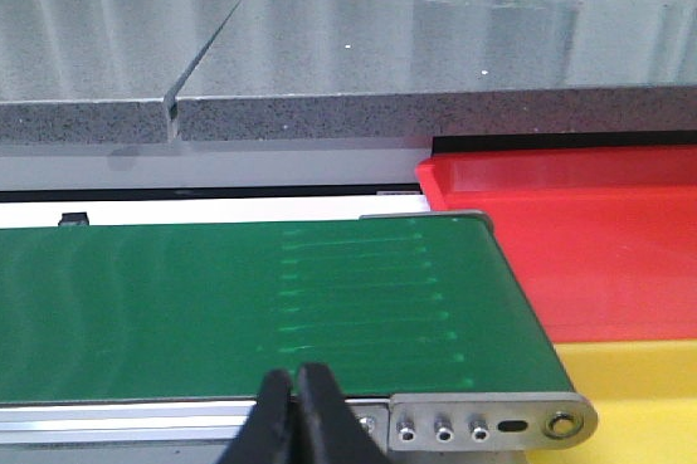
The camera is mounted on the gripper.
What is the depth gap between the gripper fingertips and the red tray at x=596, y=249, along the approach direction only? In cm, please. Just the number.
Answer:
33.9
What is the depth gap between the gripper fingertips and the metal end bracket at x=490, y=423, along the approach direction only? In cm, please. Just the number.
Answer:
10.9
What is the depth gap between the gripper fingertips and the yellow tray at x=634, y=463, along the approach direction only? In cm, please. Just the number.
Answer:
14.7
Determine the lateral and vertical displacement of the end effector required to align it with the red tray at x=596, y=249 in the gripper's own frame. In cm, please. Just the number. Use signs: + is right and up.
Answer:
[+22.3, -9.4]
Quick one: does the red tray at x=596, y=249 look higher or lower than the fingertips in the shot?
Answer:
higher
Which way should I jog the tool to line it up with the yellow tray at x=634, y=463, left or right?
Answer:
right
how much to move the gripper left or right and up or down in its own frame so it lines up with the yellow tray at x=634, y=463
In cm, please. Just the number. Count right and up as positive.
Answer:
[+16.1, -13.1]
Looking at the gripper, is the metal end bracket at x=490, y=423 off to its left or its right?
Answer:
right
